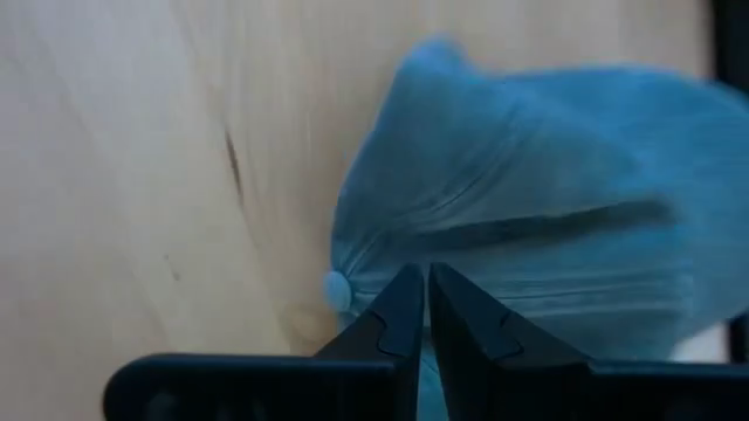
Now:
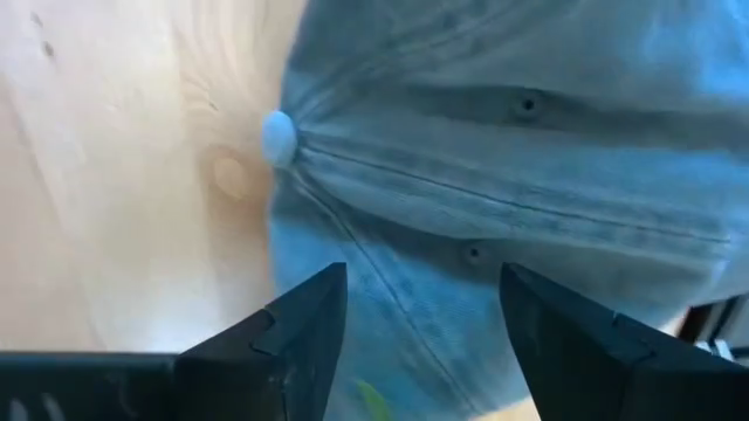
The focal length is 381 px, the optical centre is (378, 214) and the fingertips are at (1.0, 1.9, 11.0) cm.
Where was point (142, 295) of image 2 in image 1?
out of view
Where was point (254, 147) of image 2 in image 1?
[319, 300]
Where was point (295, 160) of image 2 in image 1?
[352, 303]
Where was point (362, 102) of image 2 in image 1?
[388, 253]
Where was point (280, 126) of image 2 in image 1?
[337, 282]
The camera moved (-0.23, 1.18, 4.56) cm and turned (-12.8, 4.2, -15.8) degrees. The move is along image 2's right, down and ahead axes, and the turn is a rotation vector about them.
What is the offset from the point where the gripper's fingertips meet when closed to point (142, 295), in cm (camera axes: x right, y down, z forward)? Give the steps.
In image 1: out of view, so can't triangulate
Depth ≈ 13.9 cm
Right of the camera = (x − centre x) × depth / focal length = (142 − 378) × 13.9 / 381 = -8.6 cm
Down from the camera = (y − centre y) × depth / focal length = (295 − 214) × 13.9 / 381 = 3.0 cm
From the fingertips = (right, down, depth) − fingertips = (-8.6, 3.0, 13.9) − (1.0, 1.9, 11.0) = (-9.6, 1.1, 2.9) cm
Between the fingers? no
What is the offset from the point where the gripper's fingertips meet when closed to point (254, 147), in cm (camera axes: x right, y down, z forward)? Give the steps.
In image 1: (319, 300)
Lens distortion: small
Corrected for the turn = (319, 300) rotated by (12.8, -4.2, 15.8) degrees = (282, 192)
Parallax in y = 192 − 147 = 45 px
Pixels from centre = 192 − 214 = -22 px
Depth = (focal length × move down − pixels from centre × move ahead) / parallax = (381 × 1.18 − (-22) × 4.56) / 45 = (449.58 − (-100.32)) / 45 = 549.9 / 45 = 12.2 cm
Right of the camera = (x − centre x) × depth / focal length = (254 − 378) × 12.2 / 381 = -4.0 cm
Down from the camera = (y − centre y) × depth / focal length = (147 − 214) × 12.2 / 381 = -2.1 cm
From the fingertips = (right, down, depth) − fingertips = (-4.0, -2.1, 12.2) − (1.0, 1.9, 11.0) = (-5.0, -4.0, 1.2) cm
Between the fingers? no
